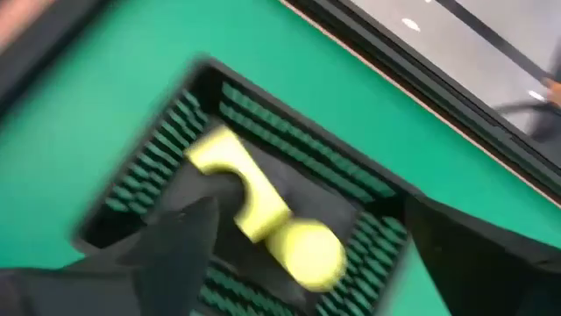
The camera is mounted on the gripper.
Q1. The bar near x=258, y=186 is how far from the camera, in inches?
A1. 6.5 inches

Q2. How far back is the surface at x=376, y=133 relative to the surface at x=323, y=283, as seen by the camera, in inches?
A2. 3.4 inches

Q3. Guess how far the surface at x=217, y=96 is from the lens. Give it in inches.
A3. 6.7 inches

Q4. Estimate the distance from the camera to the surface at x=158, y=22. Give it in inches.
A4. 7.8 inches

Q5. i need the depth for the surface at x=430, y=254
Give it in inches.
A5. 3.5 inches

